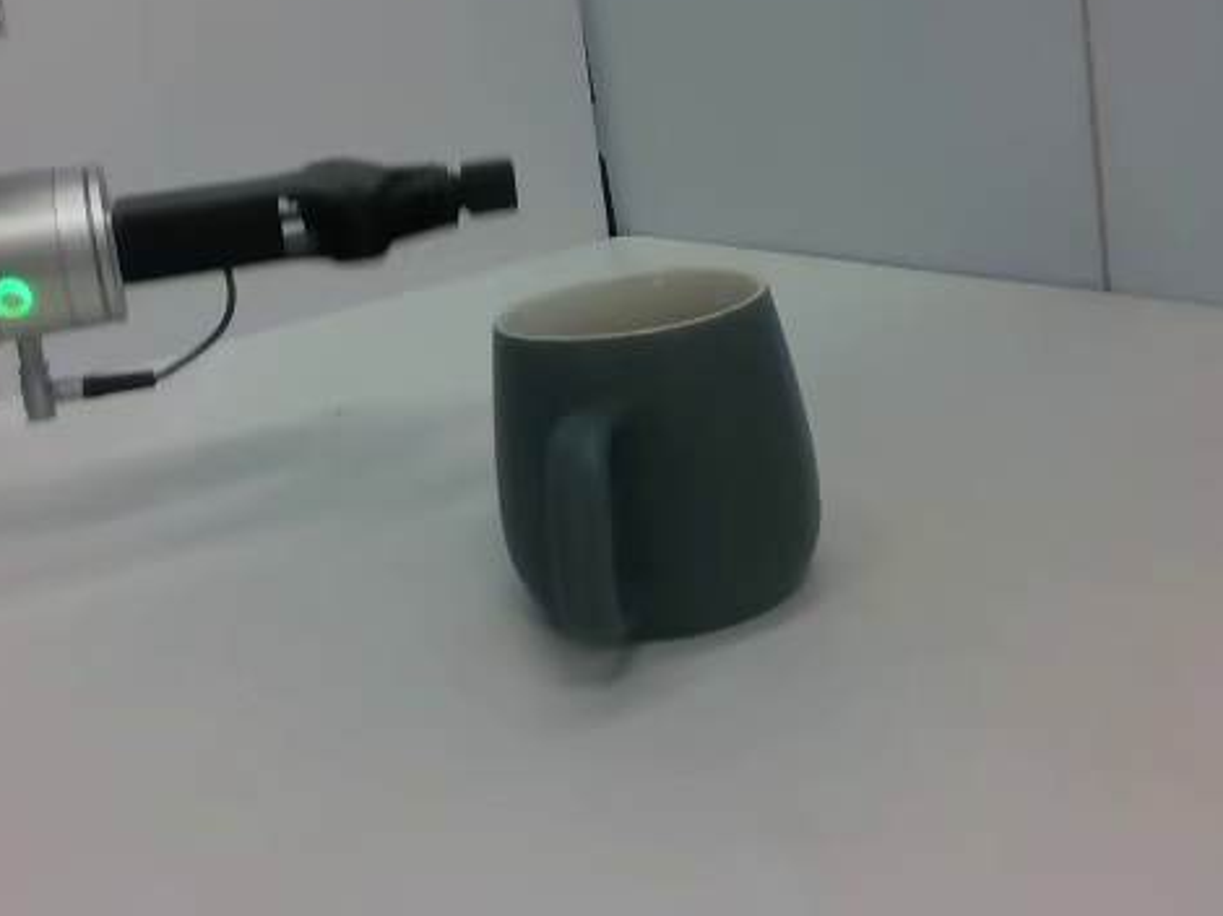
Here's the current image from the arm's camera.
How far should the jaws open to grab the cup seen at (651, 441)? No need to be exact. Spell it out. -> ninety millimetres
